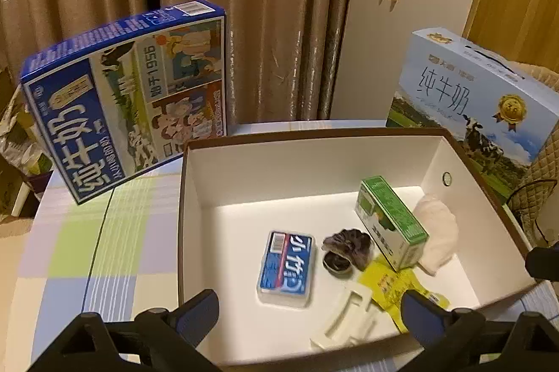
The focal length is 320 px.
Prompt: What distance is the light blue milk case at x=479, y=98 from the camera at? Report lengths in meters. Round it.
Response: 0.42 m

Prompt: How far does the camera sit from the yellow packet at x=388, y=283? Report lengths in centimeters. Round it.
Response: 35 cm

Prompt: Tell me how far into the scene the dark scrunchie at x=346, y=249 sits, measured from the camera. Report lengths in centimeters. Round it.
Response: 35 cm

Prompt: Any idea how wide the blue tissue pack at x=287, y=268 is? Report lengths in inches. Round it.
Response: 2 in

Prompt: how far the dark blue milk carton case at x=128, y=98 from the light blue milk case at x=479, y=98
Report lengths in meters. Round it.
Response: 0.51 m

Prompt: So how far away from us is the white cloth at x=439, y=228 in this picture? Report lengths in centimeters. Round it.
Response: 38 cm

